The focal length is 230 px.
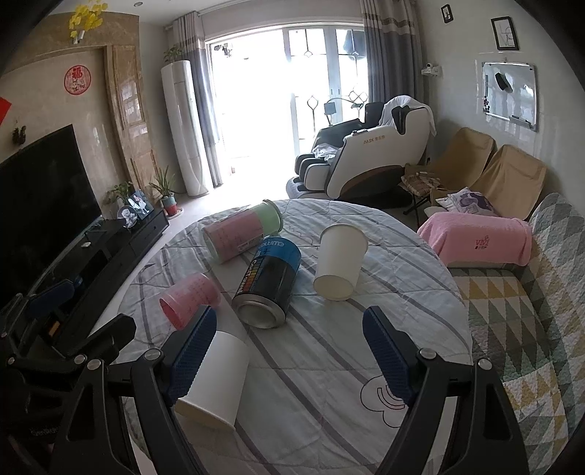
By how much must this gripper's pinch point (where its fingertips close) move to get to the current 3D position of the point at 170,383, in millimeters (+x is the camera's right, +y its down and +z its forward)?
(-42, 9, -69)

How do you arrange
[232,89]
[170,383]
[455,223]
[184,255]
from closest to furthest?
[170,383]
[184,255]
[455,223]
[232,89]

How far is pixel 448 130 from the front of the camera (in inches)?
62.07

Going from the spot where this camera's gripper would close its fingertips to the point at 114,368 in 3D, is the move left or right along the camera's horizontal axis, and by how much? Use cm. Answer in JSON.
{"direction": "left", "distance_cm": 6.8}

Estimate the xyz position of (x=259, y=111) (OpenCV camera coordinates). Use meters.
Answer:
(-0.415, -1.980, 2.743)

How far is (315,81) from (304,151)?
0.97 meters

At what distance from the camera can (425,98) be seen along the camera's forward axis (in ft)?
5.93

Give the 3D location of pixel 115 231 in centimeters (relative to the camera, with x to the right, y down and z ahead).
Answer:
(-129.0, -14.2, 131.7)

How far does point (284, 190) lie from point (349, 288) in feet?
7.42

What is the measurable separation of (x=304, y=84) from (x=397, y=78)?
112.9 cm

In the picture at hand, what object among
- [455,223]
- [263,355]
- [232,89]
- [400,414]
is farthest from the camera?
[232,89]

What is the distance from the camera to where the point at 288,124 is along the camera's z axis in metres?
2.57

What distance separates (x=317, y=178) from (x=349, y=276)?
159.7cm

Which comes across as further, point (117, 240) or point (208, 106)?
point (208, 106)

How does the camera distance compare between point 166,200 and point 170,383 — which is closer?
point 170,383

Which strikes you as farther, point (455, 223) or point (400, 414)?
point (455, 223)

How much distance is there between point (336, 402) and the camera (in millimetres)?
179

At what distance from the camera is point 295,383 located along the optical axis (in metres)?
0.20

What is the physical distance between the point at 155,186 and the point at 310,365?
2.44m

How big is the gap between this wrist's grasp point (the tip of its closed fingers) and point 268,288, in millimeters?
115

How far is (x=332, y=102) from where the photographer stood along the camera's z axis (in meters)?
1.83

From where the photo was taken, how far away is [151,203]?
6.635 ft

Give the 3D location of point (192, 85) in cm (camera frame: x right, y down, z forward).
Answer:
(-110.5, -191.4, 191.8)

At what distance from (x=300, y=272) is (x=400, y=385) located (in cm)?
27.2

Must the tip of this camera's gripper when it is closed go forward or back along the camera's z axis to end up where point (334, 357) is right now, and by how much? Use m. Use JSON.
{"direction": "forward", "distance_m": 0.092}

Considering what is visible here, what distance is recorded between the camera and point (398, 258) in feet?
1.10

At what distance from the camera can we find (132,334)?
0.11 metres
